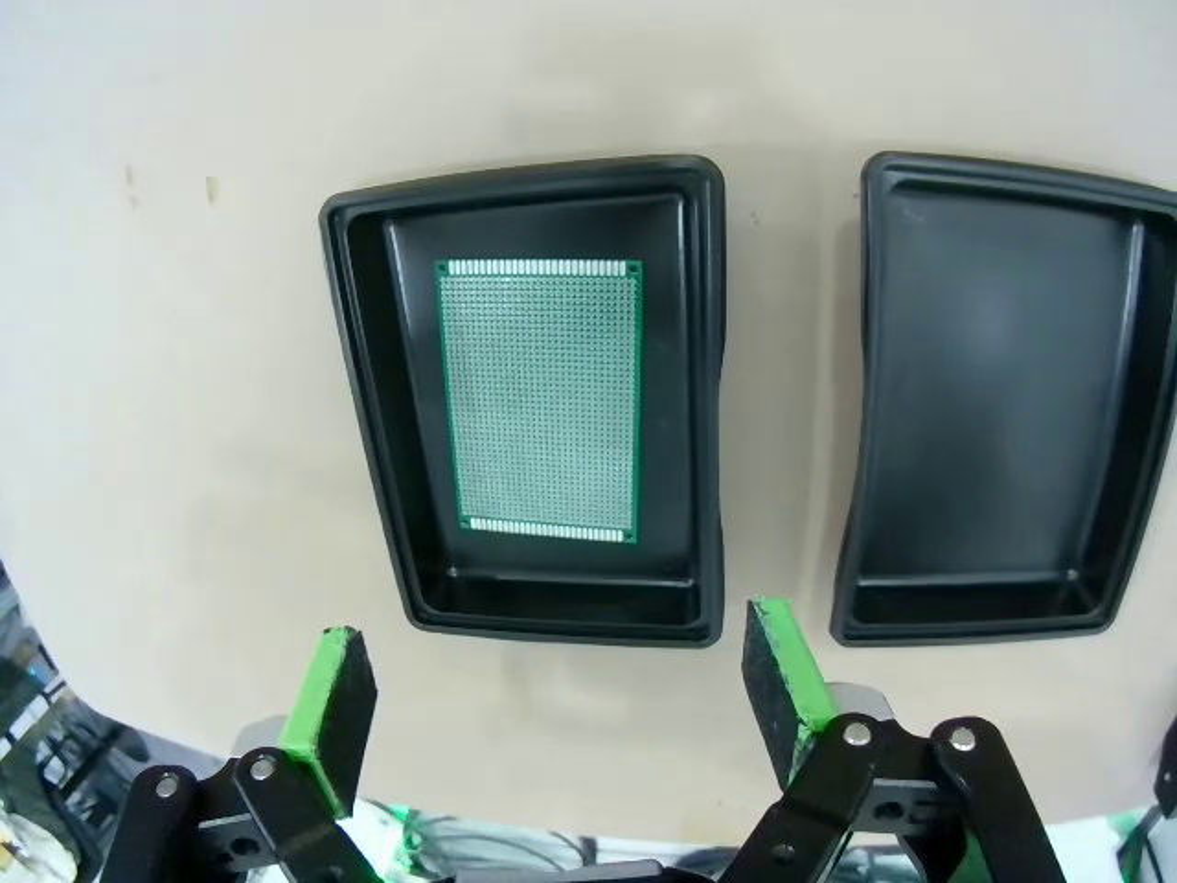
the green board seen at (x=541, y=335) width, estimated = 7.8cm.
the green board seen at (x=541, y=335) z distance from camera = 25.0cm.
